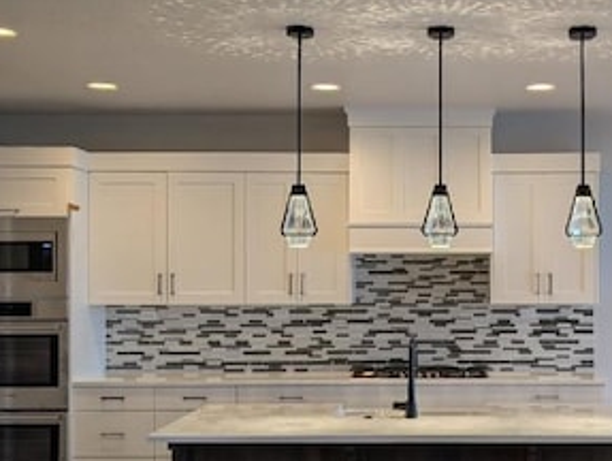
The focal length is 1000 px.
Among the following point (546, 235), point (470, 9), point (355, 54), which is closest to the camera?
point (470, 9)

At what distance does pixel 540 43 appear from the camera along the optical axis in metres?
4.65

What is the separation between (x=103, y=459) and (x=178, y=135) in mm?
2244

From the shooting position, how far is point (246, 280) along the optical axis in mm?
6695

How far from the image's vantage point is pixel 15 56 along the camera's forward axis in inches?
210

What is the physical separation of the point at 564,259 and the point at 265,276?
1.95 meters

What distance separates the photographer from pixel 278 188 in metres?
6.69

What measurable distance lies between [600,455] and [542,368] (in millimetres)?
2481

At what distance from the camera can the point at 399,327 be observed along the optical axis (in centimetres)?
686

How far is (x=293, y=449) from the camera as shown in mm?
4413

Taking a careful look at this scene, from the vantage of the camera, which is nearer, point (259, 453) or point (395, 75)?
point (259, 453)

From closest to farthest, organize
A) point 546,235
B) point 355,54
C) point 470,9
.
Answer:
point 470,9 → point 355,54 → point 546,235

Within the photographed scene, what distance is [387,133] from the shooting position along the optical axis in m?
6.46

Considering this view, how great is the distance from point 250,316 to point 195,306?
41 centimetres

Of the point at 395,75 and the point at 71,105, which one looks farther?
the point at 71,105

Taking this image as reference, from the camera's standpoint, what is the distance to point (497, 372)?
6712mm

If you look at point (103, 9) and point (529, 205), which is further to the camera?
point (529, 205)

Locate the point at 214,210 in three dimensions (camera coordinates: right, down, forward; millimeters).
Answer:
(-589, -128, 6742)

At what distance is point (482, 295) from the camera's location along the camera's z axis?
268 inches

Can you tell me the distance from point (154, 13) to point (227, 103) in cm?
226

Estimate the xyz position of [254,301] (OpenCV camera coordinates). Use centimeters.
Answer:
(-33, 47, 668)

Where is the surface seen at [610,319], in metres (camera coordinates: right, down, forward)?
(2.09, 0.61, 6.69)

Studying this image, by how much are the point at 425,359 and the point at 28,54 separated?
320cm
